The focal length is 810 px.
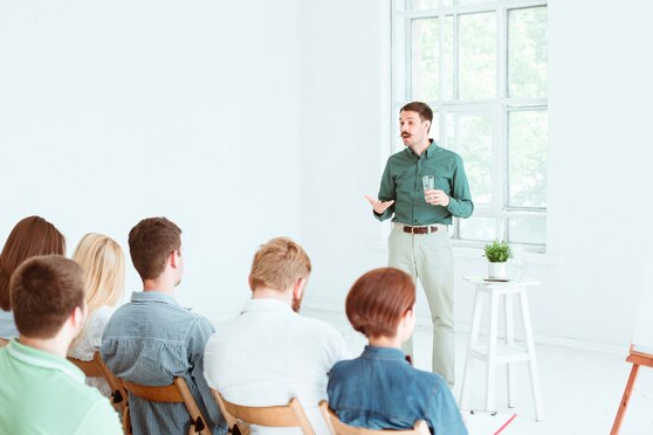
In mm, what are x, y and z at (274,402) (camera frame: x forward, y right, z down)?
(2413, -154, 549)

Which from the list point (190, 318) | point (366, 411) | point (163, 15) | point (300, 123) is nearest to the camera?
point (366, 411)

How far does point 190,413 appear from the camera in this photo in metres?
2.78

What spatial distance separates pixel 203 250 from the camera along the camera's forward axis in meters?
6.98

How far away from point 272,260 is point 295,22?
18.0 feet

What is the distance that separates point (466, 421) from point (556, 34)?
13.8 ft

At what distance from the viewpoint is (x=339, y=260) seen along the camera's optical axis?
24.5 feet

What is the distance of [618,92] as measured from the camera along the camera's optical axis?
583cm

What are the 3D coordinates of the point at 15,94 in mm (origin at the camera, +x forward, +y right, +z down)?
(5596, -2149, -854)

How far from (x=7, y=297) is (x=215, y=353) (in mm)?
920

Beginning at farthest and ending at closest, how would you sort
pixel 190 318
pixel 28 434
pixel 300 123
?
1. pixel 300 123
2. pixel 190 318
3. pixel 28 434

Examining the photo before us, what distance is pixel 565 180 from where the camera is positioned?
610cm

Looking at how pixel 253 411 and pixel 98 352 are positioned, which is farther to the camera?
pixel 98 352

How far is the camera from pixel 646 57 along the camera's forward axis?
5.69 metres

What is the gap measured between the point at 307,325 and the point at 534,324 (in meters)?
4.23

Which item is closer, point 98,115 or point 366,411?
point 366,411

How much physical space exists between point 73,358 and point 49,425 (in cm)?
122

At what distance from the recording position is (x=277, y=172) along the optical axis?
7.59 metres

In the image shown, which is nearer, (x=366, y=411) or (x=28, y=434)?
(x=28, y=434)

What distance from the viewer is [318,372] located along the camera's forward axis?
7.88 feet

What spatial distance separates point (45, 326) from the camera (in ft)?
5.97

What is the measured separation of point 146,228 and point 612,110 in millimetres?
4124

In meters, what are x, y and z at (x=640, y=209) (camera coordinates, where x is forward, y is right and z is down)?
(5.77, 2.21, -0.05)
